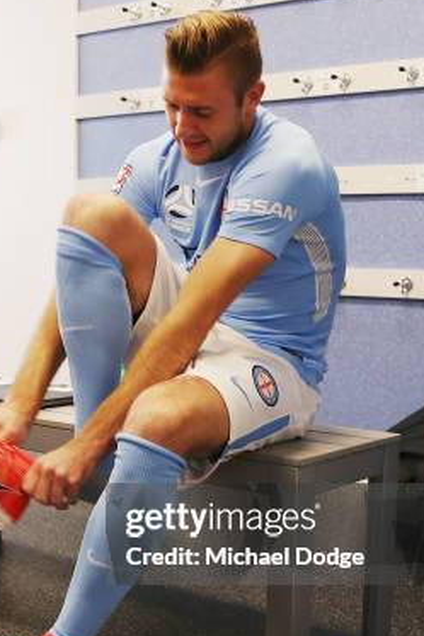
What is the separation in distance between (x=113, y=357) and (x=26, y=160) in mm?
2516

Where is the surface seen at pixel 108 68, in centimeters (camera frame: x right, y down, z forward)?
(-37, -88, 351)

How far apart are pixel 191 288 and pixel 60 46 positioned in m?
2.52

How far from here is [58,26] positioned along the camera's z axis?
367cm

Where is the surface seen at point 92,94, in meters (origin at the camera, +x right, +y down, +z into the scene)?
(-0.43, -0.80, 3.55)

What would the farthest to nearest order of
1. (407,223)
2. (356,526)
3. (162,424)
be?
1. (407,223)
2. (356,526)
3. (162,424)

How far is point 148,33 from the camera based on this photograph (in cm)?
337

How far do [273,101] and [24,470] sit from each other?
1.96 metres

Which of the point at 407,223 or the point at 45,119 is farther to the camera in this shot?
the point at 45,119

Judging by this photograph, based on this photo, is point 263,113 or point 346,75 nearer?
point 263,113

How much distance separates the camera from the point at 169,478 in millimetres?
1312

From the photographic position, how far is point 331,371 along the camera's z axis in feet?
9.75

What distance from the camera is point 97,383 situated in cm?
148

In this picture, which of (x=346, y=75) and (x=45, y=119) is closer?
(x=346, y=75)

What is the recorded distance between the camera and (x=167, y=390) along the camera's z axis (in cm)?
135

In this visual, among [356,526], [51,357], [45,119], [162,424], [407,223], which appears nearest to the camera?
[162,424]

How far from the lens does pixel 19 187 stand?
386 centimetres

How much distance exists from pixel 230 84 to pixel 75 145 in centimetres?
219

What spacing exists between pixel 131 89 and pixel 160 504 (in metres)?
2.36

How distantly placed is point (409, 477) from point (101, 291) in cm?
114

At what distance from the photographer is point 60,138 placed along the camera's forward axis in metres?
3.69

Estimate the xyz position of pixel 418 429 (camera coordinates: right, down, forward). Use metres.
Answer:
(0.52, 0.28, 2.48)

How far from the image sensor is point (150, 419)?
1.30 m
